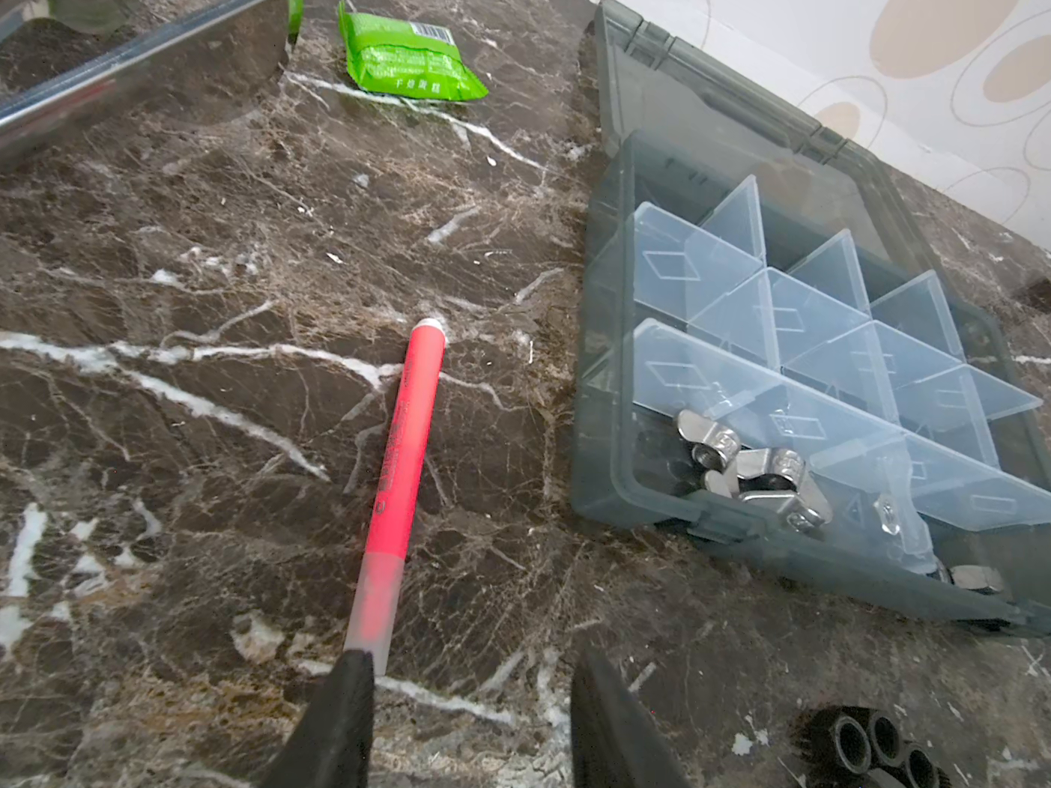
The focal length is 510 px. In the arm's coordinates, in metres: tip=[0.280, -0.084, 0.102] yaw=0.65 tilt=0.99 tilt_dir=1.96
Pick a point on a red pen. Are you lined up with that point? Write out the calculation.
Red pen: at (379, 584)
Where the gripper would land if lowered vertically: (367, 679)
Gap right in the image ≈ 0.000 m
Gap up in the image ≈ 0.028 m
Image right, in the arm's axes = (cos(yaw), sin(yaw)) = (cos(0.65), sin(0.65)) = (0.796, 0.605)
Image up, in the arm's axes = (-sin(yaw), cos(yaw)) = (-0.605, 0.796)
Move = gap right · image right + gap up · image up = 0.000 · (0.796, 0.605) + 0.028 · (-0.605, 0.796) = (-0.017, 0.022) m
Goal = tip + move = (0.280, -0.084) + (-0.017, 0.022) = (0.263, -0.062) m
Distance to move = √((-0.017)² + 0.022²) = 0.028 m
Lined up (within 0.02 m)? 0.028 ≥ 0.02, so no
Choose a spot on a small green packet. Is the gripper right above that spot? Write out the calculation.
Small green packet: at (404, 60)
Where the gripper would land if lowered vertically: (367, 679)
Gap right in the image ≈ -0.008 m (as if seen from straight overhead; perspective puts the point's pixel right of the landing spot)
Gap up in the image ≈ 0.284 m
Image right, in the arm's axes = (cos(yaw), sin(yaw)) = (cos(0.65), sin(0.65)) = (0.796, 0.605)
Image up, in the arm's axes = (-sin(yaw), cos(yaw)) = (-0.605, 0.796)
Move = gap right · image right + gap up · image up = -0.008 · (0.796, 0.605) + 0.284 · (-0.605, 0.796) = (-0.178, 0.221) m
Goal = tip + move = (0.280, -0.084) + (-0.178, 0.221) = (0.102, 0.137) m
Distance to move = √((-0.178)² + 0.221²) = 0.284 m
Lined up (within 0.02 m)? 0.284 ≥ 0.02, so no
